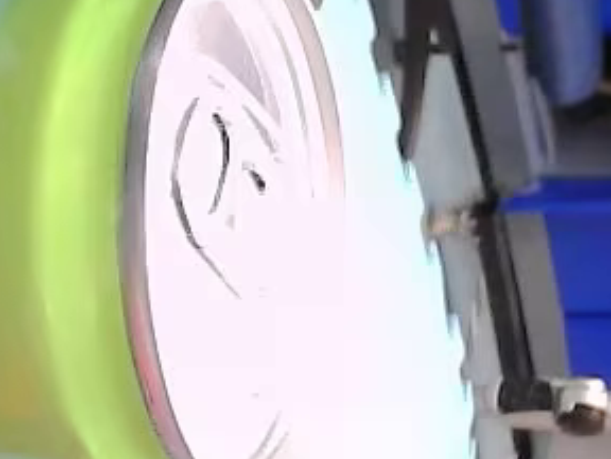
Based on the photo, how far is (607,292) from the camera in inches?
135.88

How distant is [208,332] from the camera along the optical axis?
0.128 metres

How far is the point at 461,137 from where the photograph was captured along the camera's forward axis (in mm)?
3023

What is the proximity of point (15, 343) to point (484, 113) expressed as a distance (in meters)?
2.956

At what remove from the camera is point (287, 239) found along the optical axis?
148 mm

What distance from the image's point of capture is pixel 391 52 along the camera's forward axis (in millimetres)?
2522

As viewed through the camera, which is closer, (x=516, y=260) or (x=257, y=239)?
(x=257, y=239)

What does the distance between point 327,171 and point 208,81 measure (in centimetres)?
3.2

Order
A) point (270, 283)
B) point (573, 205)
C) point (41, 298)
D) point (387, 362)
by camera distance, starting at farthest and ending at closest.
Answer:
point (573, 205) > point (387, 362) > point (270, 283) > point (41, 298)

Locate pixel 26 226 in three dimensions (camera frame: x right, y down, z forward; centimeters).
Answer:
(-2.3, 0.0, 11.5)

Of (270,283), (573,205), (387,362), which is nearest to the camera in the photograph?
(270,283)

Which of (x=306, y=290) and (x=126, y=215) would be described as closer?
(x=126, y=215)

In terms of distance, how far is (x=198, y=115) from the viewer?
127mm

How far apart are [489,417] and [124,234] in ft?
10.135

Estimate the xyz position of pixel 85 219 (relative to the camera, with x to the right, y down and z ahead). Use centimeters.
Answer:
(-1.8, -0.1, 11.5)

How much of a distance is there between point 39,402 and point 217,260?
22 millimetres

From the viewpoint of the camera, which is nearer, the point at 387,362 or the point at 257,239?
the point at 257,239

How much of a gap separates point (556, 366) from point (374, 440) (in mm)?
3044

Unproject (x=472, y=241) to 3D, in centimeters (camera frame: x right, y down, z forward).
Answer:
(37.3, 2.3, 315.5)

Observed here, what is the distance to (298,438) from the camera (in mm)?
150

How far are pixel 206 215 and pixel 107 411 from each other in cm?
2.0

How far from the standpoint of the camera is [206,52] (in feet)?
0.432

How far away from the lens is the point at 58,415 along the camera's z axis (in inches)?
4.74
